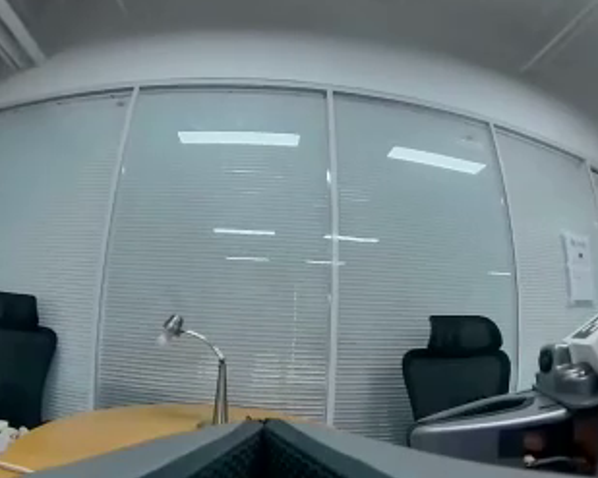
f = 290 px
<question>what is distance between the lamp at pixel (221, 399) and pixel (18, 82)
Report lengths in centimeters.</question>
<answer>245 cm</answer>
<question>Tell me the depth offset from the lamp at pixel (221, 399) to pixel (264, 227). Report lengths in centimeters.</question>
<answer>57 cm</answer>
<question>Quick one: depth of pixel (320, 357) (centimeters)?</question>
<answer>122 cm</answer>
<question>How far back from the lens is pixel (18, 82) (centimeters)?</question>
<answer>141 cm</answer>
<question>Work out how far pixel (4, 175) is from the camera's viewpoint. Report lengths in centimeters.</question>
<answer>123 cm</answer>
<question>From the camera, how far is pixel (138, 430) (centimeters)?</question>
<answer>70 cm</answer>
<question>If you measured from the camera, would pixel (217, 219) or pixel (260, 388) be closer?</question>
<answer>pixel (260, 388)</answer>
